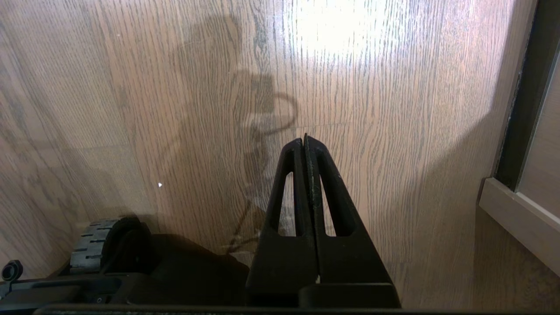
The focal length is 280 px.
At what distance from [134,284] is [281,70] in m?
0.36

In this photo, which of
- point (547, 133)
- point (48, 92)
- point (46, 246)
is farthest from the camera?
point (46, 246)

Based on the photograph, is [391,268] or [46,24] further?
[391,268]

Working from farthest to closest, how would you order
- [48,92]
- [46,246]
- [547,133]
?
1. [46,246]
2. [48,92]
3. [547,133]

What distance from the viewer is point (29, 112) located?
46.0cm

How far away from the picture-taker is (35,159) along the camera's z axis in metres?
0.49

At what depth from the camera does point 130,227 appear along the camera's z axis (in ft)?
1.65

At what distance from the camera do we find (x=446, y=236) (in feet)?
1.84

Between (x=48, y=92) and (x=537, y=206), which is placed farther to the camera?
(x=48, y=92)

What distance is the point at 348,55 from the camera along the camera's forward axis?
0.42m

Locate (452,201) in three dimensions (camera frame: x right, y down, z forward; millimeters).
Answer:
(329, 89, 527)

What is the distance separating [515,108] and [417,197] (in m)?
0.21

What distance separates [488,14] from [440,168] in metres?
0.25

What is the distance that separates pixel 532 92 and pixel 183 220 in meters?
0.61

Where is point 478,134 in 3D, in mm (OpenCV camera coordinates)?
(340, -34, 472)

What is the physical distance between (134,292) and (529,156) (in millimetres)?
585

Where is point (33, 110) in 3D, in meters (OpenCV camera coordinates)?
(-0.404, -0.072, 0.459)

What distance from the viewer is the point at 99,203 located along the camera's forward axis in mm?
527

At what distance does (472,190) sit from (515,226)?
102mm

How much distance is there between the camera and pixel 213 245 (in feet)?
1.84

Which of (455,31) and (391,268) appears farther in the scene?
(391,268)

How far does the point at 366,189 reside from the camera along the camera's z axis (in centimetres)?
51.4

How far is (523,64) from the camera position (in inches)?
16.61
